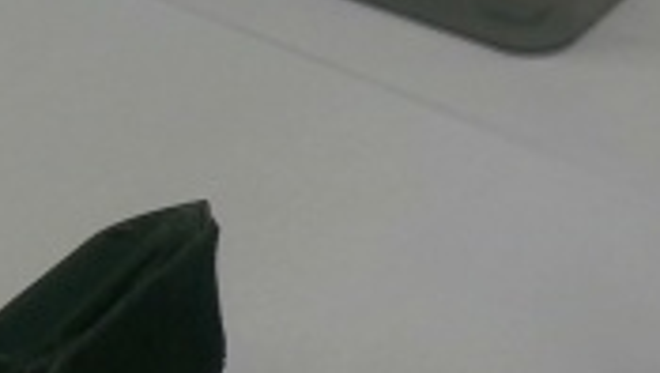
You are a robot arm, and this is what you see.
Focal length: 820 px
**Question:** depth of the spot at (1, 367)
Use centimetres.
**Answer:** 7

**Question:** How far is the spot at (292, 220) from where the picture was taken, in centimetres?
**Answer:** 24

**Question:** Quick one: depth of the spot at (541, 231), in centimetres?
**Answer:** 22

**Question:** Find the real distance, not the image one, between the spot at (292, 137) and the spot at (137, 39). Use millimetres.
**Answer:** 91

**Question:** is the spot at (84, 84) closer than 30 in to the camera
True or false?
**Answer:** True

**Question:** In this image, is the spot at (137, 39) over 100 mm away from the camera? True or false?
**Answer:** True

